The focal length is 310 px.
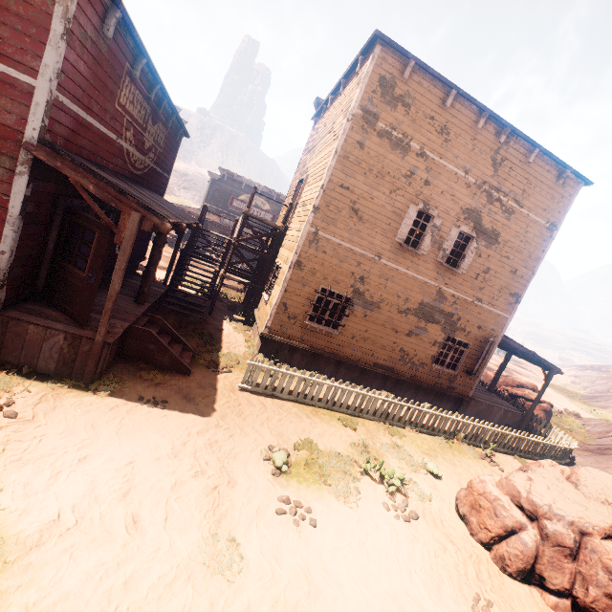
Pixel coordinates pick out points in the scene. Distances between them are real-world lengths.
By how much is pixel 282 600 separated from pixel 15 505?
347 cm

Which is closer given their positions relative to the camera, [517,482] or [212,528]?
[212,528]

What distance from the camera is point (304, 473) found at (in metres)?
6.25

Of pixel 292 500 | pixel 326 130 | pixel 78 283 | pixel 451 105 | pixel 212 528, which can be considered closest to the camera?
pixel 212 528

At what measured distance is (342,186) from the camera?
10.4 metres

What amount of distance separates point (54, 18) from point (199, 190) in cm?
7075

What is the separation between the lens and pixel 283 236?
1393cm

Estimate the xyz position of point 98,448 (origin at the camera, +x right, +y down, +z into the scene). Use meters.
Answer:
(-3.31, 2.28, 4.89)

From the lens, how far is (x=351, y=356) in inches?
478

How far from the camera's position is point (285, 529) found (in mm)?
4844

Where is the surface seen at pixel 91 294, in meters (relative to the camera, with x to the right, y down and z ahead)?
(-4.43, -0.25, 6.31)

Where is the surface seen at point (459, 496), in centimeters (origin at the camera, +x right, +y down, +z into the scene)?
(351, 436, 700)

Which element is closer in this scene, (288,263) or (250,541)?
(250,541)

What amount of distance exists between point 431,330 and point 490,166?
6.54 metres

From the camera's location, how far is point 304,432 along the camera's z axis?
25.3 feet

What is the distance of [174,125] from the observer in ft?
40.8

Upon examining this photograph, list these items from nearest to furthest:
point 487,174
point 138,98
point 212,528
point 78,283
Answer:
point 212,528
point 78,283
point 138,98
point 487,174

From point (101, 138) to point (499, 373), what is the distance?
19.9m

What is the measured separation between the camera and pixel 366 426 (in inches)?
367

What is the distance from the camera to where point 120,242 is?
568cm

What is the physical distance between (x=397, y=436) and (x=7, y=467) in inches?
351

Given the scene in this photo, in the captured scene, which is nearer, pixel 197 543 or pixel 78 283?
pixel 197 543

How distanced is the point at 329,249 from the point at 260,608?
9.22 meters
